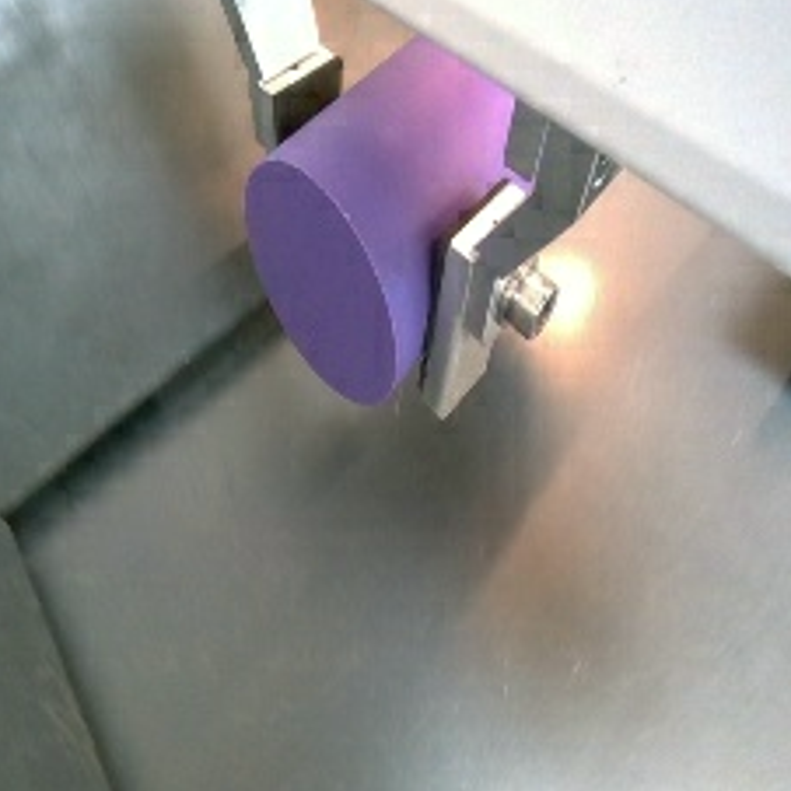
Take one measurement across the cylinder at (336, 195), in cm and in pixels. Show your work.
Physical size ≈ 4.2 cm
Opposite edges: (262, 161), (437, 242)
Apparent size = √((437 - 262)² + (242 - 161)²) = 193 px
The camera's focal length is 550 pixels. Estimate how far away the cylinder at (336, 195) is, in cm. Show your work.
Depth = focal length × physical size / apparent size = 550 × 4.2 / 193 = 12.0 cm
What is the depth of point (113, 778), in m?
0.133
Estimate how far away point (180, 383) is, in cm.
19.1
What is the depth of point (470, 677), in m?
0.139
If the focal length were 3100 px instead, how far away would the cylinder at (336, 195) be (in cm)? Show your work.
Depth = focal length × physical size / apparent size = 3100 × 4.2 / 193 = 67.5 cm
